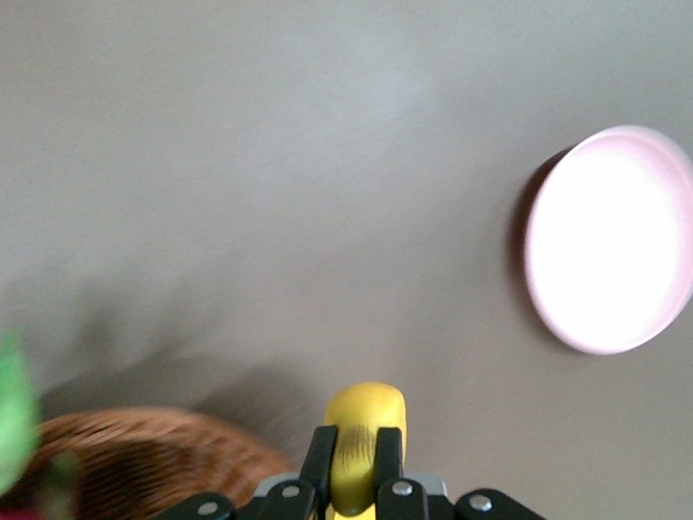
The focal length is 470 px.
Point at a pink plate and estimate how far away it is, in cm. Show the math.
Pixel: (616, 241)
Endpoints: (616, 126), (616, 352)
Size in pixels = 352 - 126 = 226 px
True size ≈ 19.9 cm
Depth = focal length * true size / size in pixels = 470 * 19.9 / 226 = 41.4 cm
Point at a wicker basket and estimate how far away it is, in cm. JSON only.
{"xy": [146, 458], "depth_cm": 30.1}
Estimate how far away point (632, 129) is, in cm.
42.5
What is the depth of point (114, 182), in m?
0.298
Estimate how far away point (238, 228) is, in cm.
32.6
